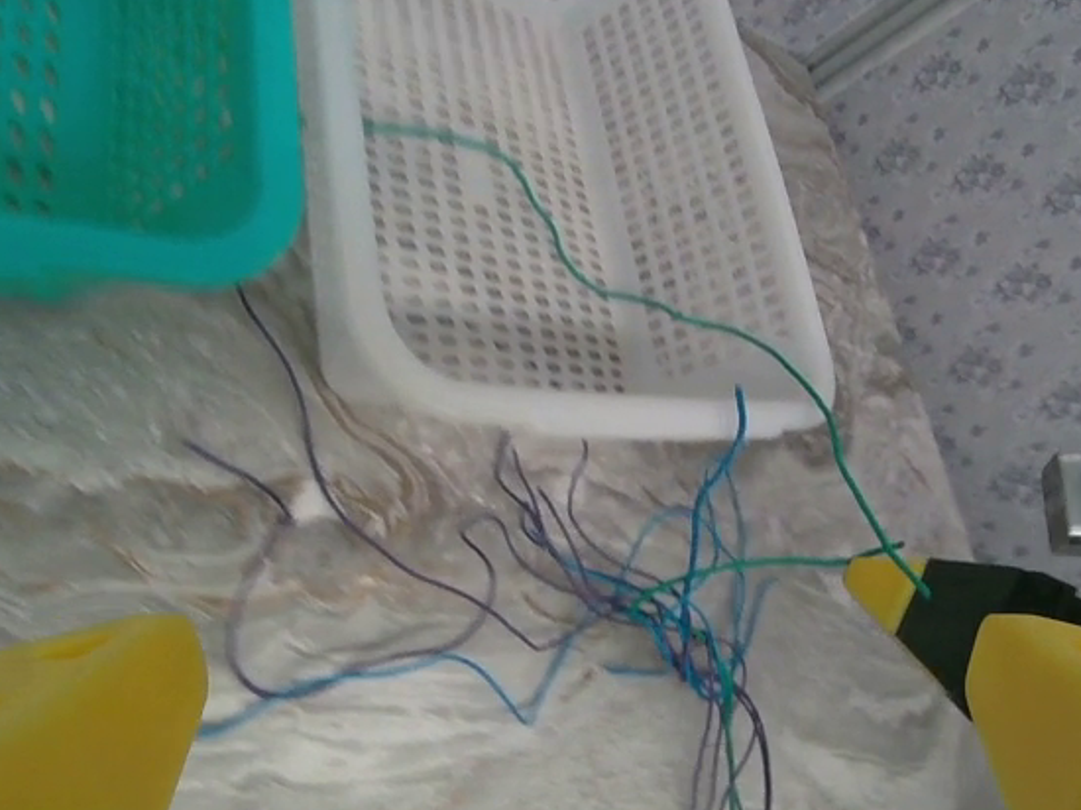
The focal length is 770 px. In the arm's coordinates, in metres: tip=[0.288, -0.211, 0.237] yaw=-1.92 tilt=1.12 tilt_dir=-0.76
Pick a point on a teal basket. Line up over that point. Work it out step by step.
Teal basket: at (120, 136)
Where the gripper would land: (147, 747)
Offset right in the image ≈ -0.068 m
Offset up in the image ≈ 0.196 m
Image right, in the arm's axes = (cos(yaw), sin(yaw)) = (cos(-1.92), sin(-1.92)) = (-0.342, -0.940)
Image up, in the arm's axes = (-sin(yaw), cos(yaw)) = (0.940, -0.342)
Move = offset right × image right + offset up × image up = -0.068 × (-0.342, -0.940) + 0.196 × (0.940, -0.342) = (0.207, -0.003) m
Goal = tip + move = (0.288, -0.211) + (0.207, -0.003) = (0.495, -0.214) m
Length of the move = √(0.207² + (-0.003)²) = 0.207 m
Lined up before the move (within 0.02 m)? 0.207 ≥ 0.02, so no
